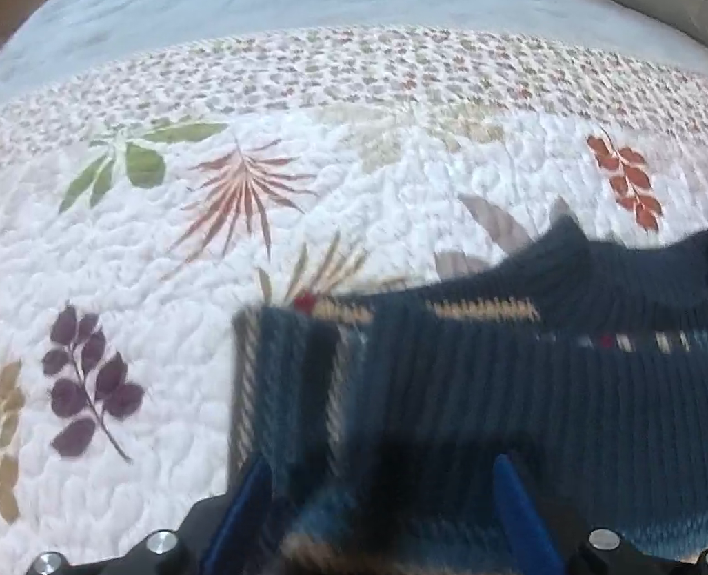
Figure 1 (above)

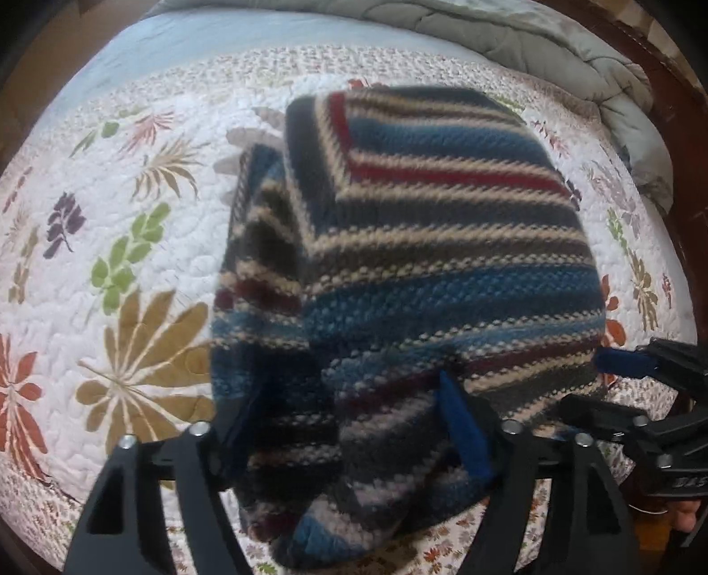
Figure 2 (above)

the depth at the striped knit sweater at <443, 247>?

It's about 11.1cm away.

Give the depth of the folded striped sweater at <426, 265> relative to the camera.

Looks like 10.7cm.

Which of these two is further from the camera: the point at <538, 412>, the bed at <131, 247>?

My answer is the bed at <131, 247>.

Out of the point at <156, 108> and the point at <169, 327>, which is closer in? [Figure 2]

The point at <169, 327>, it seems.

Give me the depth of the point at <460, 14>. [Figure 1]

Close to 40.4cm.

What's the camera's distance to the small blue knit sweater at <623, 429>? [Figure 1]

It's 14.5cm away.

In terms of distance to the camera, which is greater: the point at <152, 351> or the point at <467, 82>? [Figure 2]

The point at <467, 82>.

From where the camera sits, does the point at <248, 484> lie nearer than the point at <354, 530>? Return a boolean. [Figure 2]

false

